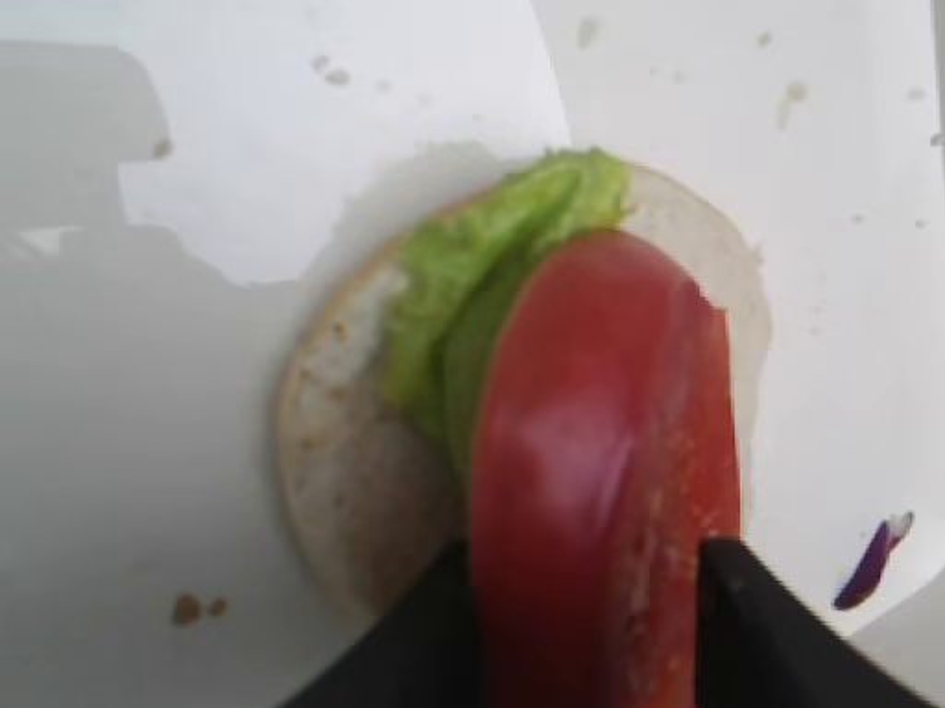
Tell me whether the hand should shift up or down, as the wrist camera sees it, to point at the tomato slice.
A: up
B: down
A
